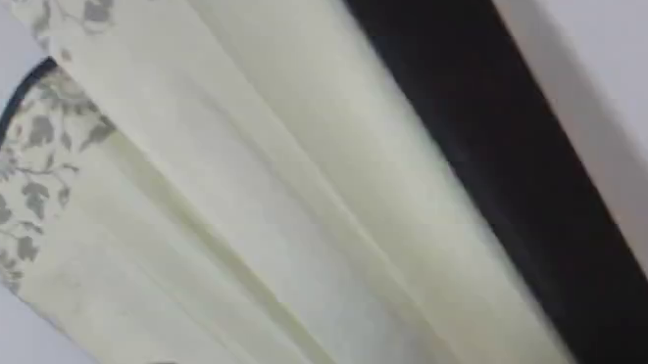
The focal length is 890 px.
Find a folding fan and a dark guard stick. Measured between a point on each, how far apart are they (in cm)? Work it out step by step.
Folding fan: pixel (323, 253), depth ≈ 18.9 cm
Dark guard stick: pixel (499, 165), depth ≈ 17.2 cm
Offset across the image ≈ 4.0 cm
Depth offset = 18.9 - 17.2 = 1.7 cm
Distance = √(offset across the image² + depth offset²) = √(4.0² + 1.7²) = 4.3 cm
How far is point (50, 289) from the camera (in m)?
0.223
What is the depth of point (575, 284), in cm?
16.9
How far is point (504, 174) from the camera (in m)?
0.172
